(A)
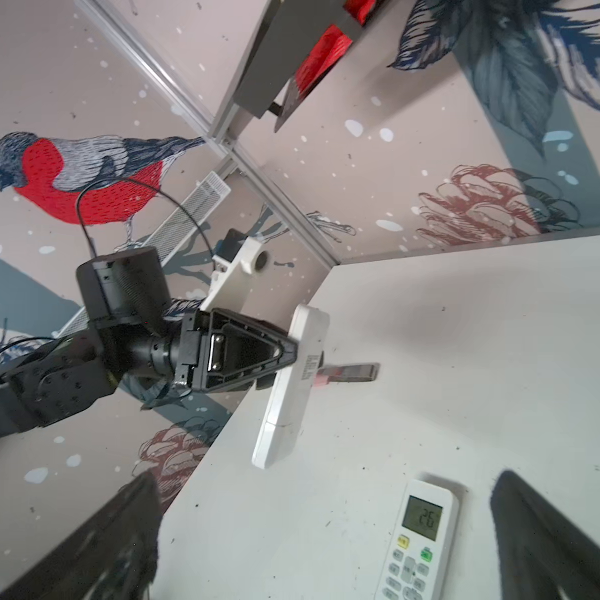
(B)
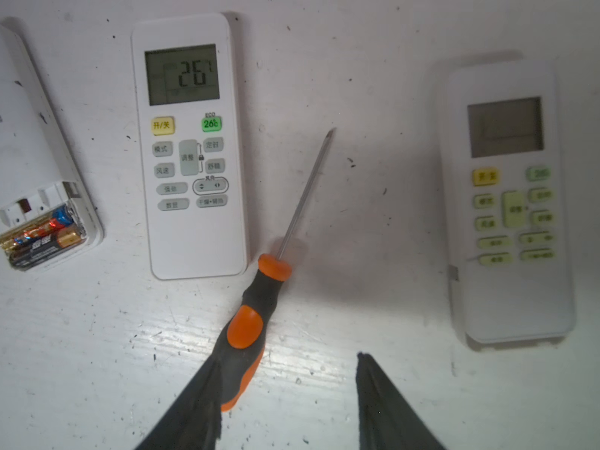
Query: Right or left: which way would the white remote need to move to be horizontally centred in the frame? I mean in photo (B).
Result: right
